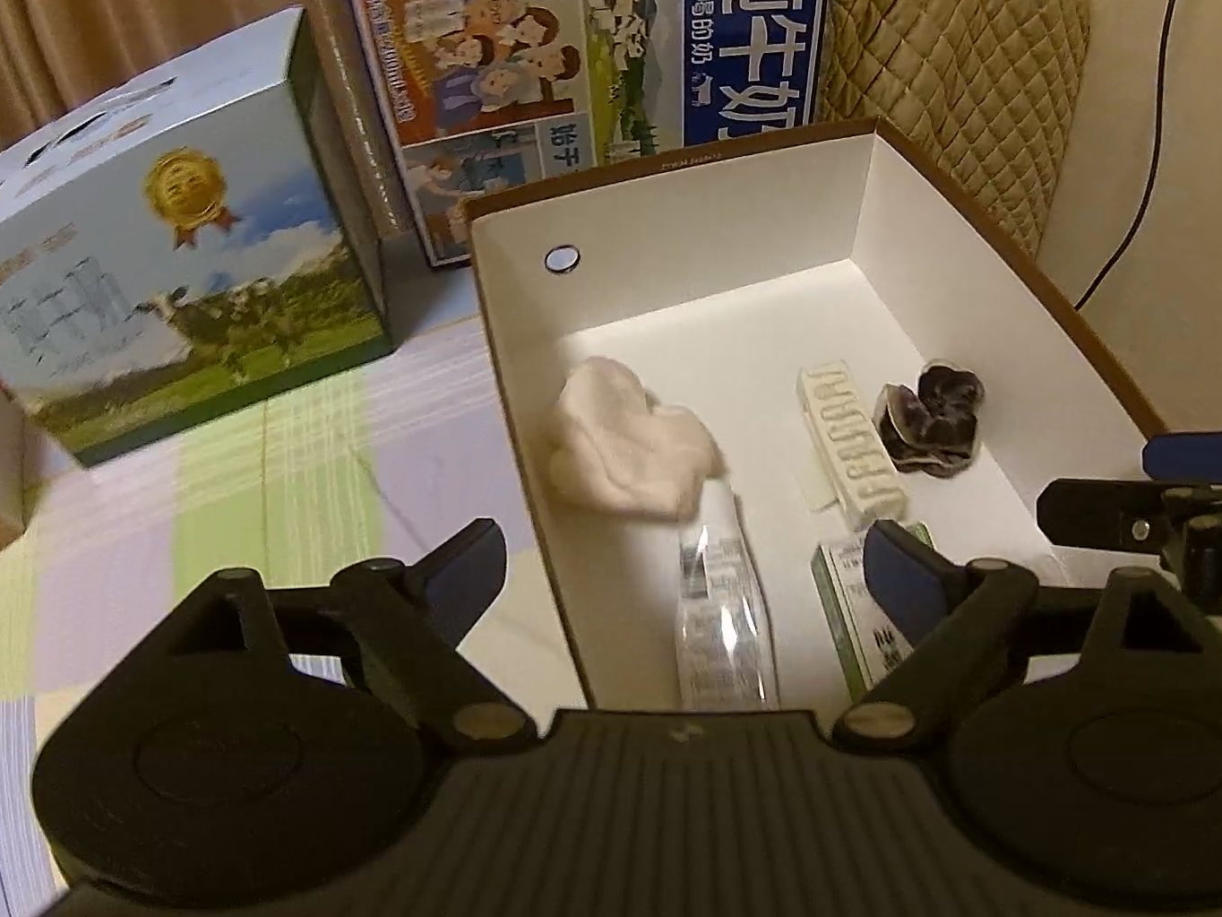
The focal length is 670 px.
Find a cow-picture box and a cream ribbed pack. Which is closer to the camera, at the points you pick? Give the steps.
Cow-picture box: at (174, 266), depth ≈ 28.2 cm
Cream ribbed pack: at (851, 441), depth ≈ 31.2 cm
Comparison: 28.2 < 31.2
Closer to the camera: cow-picture box
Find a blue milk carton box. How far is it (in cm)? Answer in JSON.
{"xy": [606, 60], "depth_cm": 36.0}
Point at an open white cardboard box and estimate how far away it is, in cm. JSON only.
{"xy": [703, 220], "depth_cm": 37.8}
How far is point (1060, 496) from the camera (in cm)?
16.2
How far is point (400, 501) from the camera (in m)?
0.339
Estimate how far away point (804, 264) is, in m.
0.438
